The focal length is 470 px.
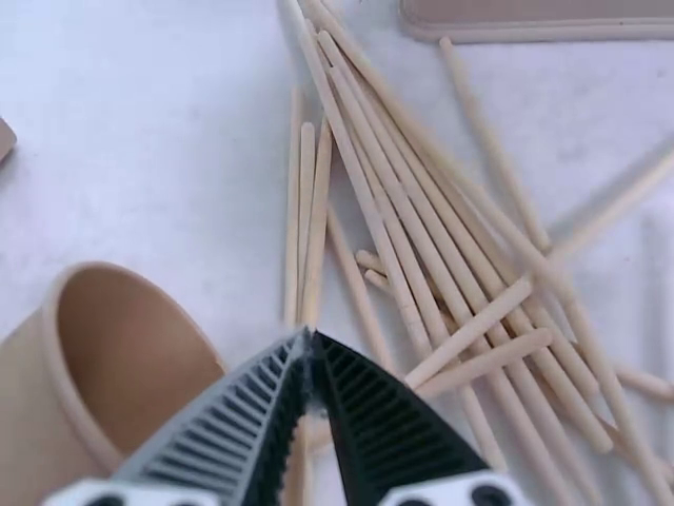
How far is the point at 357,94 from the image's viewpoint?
18.8 centimetres

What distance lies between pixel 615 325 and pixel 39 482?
0.525ft

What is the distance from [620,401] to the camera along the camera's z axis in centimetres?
13.5

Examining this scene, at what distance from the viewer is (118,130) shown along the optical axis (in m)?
0.210

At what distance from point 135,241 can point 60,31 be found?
0.433ft

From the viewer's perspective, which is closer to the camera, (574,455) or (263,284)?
(574,455)

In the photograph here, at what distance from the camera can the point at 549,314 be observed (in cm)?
14.6

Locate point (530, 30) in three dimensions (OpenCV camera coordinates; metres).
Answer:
(0.077, -0.089, 0.191)

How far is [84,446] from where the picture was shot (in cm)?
10.2

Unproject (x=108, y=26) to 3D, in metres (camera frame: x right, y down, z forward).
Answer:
(-0.112, -0.110, 0.234)

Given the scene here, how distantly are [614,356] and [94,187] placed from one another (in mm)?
204

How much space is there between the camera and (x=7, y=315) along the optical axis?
0.614 feet

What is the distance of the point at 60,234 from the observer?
0.196m

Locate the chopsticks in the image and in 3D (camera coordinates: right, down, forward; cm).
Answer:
[421,242], at (2.8, -0.3, 16.0)

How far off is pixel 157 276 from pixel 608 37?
197 millimetres

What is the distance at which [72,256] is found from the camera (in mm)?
191
